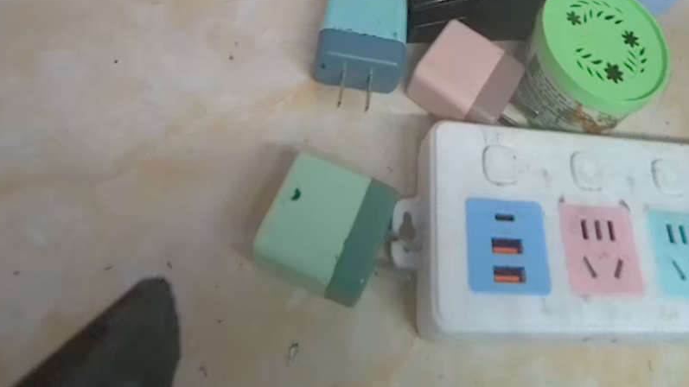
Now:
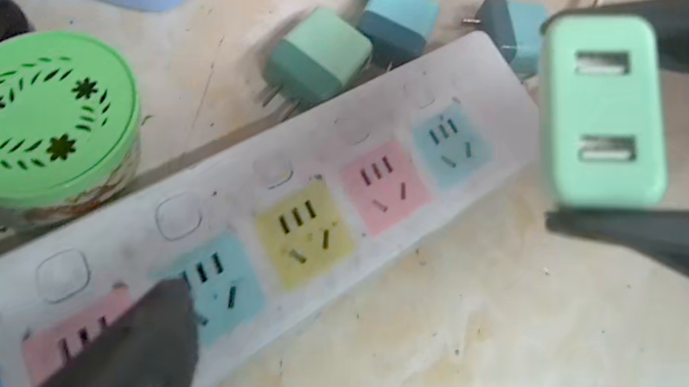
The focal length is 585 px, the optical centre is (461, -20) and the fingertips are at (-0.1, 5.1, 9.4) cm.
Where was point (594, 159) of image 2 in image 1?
out of view
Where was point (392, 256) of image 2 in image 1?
out of view
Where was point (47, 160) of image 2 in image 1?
[604, 76]
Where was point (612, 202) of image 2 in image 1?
out of view
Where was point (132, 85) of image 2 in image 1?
[664, 53]
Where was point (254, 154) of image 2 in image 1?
out of view
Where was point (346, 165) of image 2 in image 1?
out of view
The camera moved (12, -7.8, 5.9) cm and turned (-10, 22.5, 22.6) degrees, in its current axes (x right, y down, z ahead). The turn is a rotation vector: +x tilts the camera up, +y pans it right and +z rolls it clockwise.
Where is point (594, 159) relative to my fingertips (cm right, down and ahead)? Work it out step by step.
Same point in image 1: out of view, so can't triangulate
Estimated depth ~ 12.8 cm
Right of the camera ~ 2.9 cm
Down from the camera ~ 3.7 cm
From the fingertips = (right, down, depth) - fingertips = (2.9, 3.7, 12.8) - (-0.1, 5.1, 9.4) = (3.0, -1.4, 3.4) cm
Between the fingers? no
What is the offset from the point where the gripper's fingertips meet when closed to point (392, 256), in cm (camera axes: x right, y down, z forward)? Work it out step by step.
Same point in image 1: out of view, so can't triangulate
Estimated depth ~ 26.6 cm
Right of the camera ~ -3.1 cm
Down from the camera ~ 11.7 cm
From the fingertips = (right, down, depth) - fingertips = (-3.1, 11.7, 26.6) - (-0.1, 5.1, 9.4) = (-3.0, 6.6, 17.2) cm
Between the fingers? no
